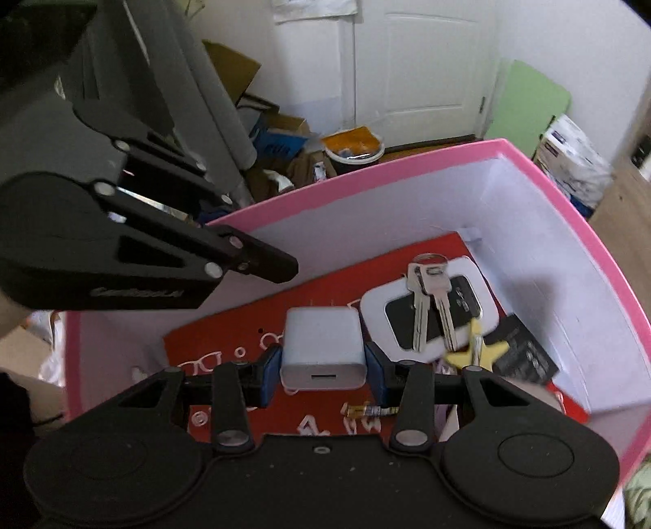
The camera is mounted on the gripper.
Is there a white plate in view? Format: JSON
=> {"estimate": false}
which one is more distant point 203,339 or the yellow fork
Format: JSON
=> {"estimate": null}
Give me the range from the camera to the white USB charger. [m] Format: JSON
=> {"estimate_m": 0.124}
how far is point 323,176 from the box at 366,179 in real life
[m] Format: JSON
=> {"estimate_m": 1.056}
